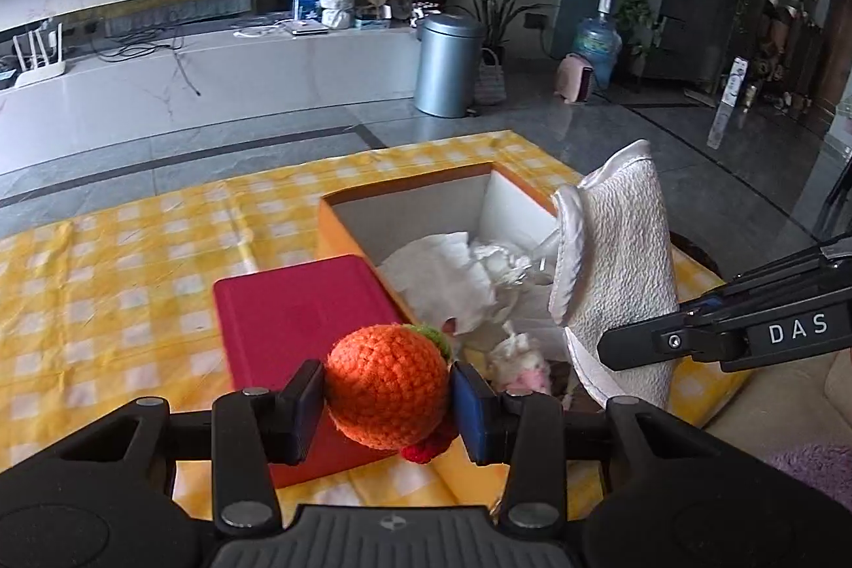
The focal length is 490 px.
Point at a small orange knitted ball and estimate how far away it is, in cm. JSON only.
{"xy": [384, 375], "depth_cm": 12.3}
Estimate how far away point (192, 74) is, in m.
1.534
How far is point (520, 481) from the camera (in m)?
0.071
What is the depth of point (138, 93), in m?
1.466
